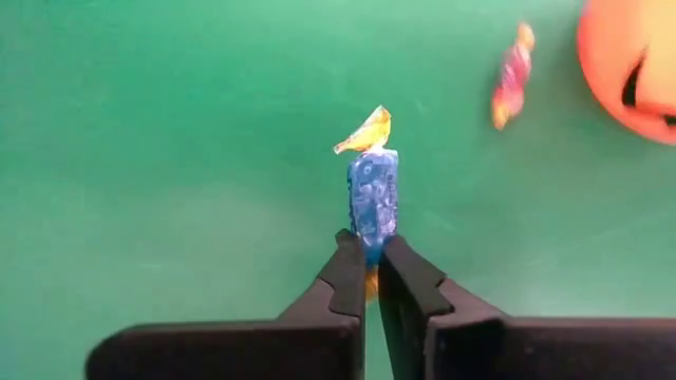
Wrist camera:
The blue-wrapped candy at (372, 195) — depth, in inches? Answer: approximately 3.9 inches
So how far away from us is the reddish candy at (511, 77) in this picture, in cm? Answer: approximately 18.6 centimeters
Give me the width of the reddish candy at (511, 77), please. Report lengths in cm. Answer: approximately 1.6 centimeters
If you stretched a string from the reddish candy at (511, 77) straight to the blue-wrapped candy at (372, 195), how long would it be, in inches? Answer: approximately 5.4 inches
